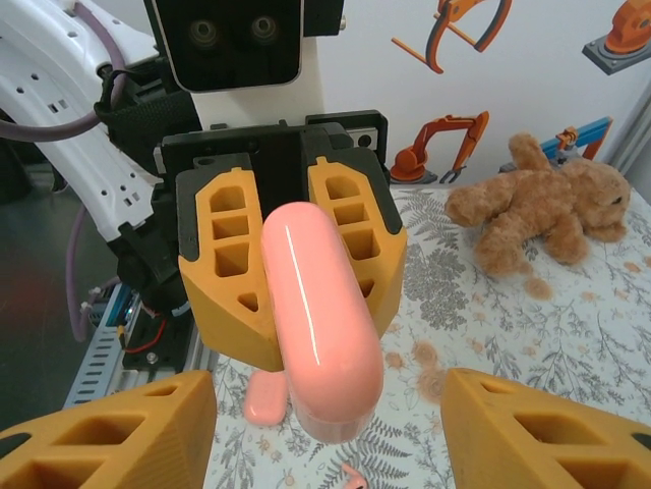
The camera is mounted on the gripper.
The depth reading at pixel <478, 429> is 74 mm.
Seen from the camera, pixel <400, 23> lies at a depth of 593 mm.
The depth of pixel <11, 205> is 659 mm.
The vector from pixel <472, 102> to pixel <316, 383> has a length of 711 mm.
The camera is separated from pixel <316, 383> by 80 mm.
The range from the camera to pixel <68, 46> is 298 mm.
